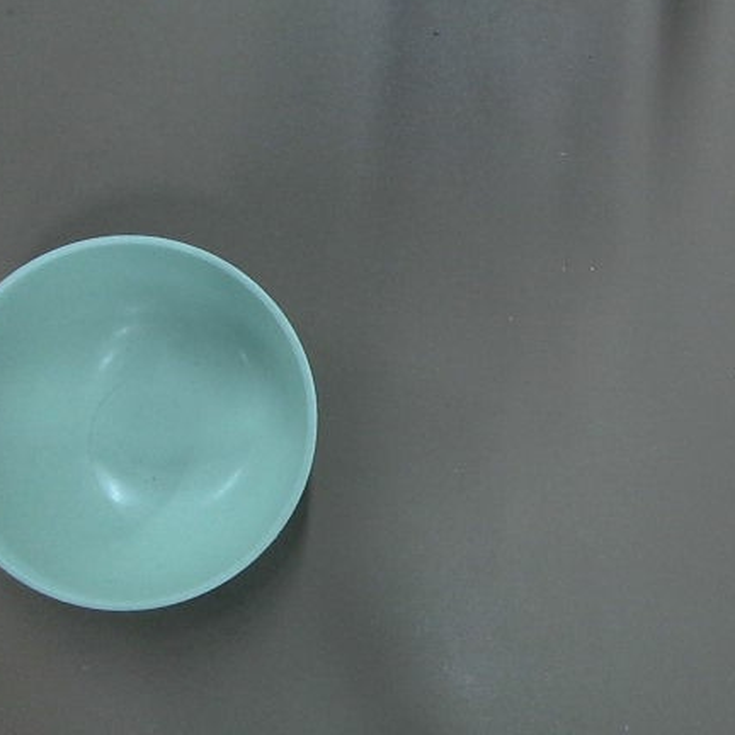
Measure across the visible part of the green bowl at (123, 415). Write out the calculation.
Real size ≈ 13.6 cm
Opposite edges: (125, 237), (125, 609)
Apparent size = 609 − 237 = 372 px
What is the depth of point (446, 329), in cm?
34.7
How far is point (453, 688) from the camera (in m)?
0.344
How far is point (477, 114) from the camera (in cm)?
35.0
